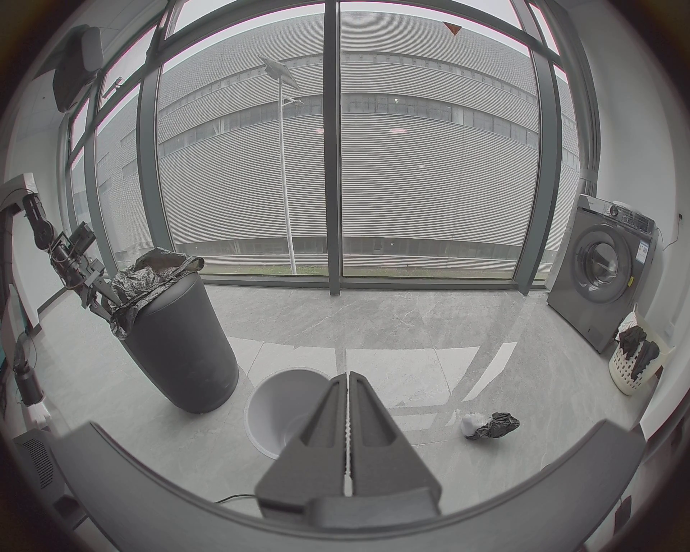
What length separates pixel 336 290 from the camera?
3.883 feet

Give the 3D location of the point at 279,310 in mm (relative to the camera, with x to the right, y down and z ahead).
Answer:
(-379, 197, 1025)

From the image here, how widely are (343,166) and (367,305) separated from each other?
33.02 inches

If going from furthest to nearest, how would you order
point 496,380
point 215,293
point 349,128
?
point 215,293, point 349,128, point 496,380

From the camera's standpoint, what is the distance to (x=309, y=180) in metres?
1.04

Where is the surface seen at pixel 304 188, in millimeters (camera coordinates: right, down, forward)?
(-247, -547, 1069)

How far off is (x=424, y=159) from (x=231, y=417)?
156.0 cm

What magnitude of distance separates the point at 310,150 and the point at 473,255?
1.33 m

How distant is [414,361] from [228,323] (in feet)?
3.19

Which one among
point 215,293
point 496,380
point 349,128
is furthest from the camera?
point 215,293

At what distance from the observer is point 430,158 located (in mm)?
943

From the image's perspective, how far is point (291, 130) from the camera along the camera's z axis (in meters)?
0.90

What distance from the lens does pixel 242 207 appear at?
1.15m

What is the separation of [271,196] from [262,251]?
413mm

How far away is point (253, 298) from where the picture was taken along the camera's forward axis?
1.14 meters

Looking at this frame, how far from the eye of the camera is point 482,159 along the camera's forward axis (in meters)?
0.90

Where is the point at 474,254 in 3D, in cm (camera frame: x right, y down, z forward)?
(97.2, -16.4, 120.2)

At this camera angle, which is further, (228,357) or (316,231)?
(316,231)

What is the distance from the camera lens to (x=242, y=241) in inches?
50.09

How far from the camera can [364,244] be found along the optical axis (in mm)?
1240

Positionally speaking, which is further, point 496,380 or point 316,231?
point 316,231

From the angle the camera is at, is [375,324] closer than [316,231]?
Yes

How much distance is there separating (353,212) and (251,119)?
910 millimetres
